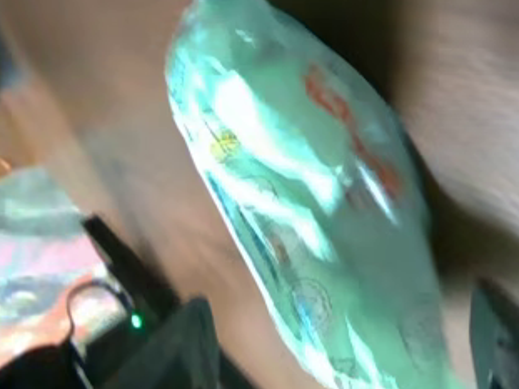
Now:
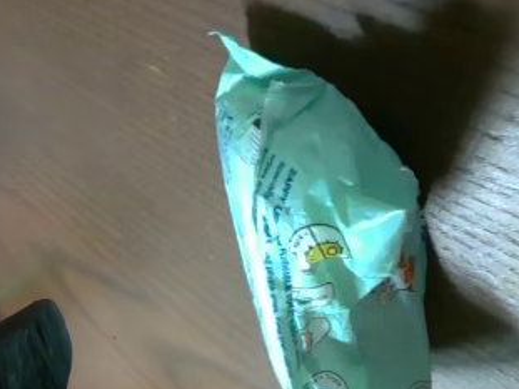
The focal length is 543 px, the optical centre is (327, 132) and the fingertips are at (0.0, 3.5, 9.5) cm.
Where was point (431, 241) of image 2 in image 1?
[420, 156]
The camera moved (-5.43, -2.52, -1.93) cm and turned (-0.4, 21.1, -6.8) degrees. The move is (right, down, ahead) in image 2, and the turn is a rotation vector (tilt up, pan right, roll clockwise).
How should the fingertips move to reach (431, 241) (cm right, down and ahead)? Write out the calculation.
Same point in image 1: (420, 156)
Lens distortion: small
With the camera's turn undone = (420, 156) rotated by (0.4, -21.1, 6.8) degrees = (215, 151)
Shift in x = 215 − 431 = -216 px
Pixels from centre = 215 − 327 = -112 px
Depth = (focal length × move right − pixels from centre × move ahead) ÷ shift = (543 × (-5.43) − (-112) × (-1.93)) ÷ (-216) = (-2948.49 − 216.16) ÷ (-216) = -3164.65 ÷ (-216) = 14.7 cm
Right of the camera = (x − centre x) × depth ÷ focal length = (431 − 327) × 14.7 ÷ 543 = 2.8 cm
Down from the camera = (y − centre y) × depth ÷ focal length = (241 − 132) × 14.7 ÷ 543 = 3.0 cm
From the fingertips = (right, down, depth) − fingertips = (2.8, 3.0, 14.7) − (0.0, 3.5, 9.5) = (2.8, -0.5, 5.2) cm
Between the fingers? no
